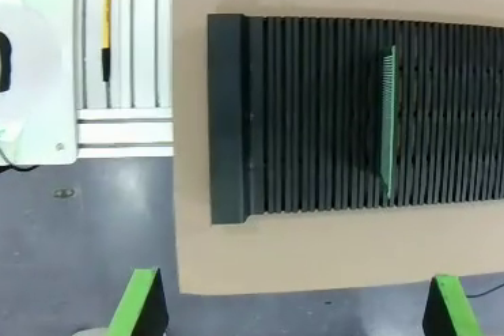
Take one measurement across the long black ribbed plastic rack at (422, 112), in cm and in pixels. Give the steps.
Real size ~ 17.7 cm
Edges: (422, 22), (422, 204)
Size in the image = 204 - 22 = 182 px
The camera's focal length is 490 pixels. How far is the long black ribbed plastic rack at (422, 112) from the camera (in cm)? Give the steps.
Depth = focal length * real size / size in the image = 490 * 17.7 / 182 = 47.7 cm
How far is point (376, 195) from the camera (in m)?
0.457
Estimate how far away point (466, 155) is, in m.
0.466
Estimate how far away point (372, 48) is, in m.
0.433
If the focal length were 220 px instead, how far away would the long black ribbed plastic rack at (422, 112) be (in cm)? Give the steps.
Depth = focal length * real size / size in the image = 220 * 17.7 / 182 = 21.4 cm
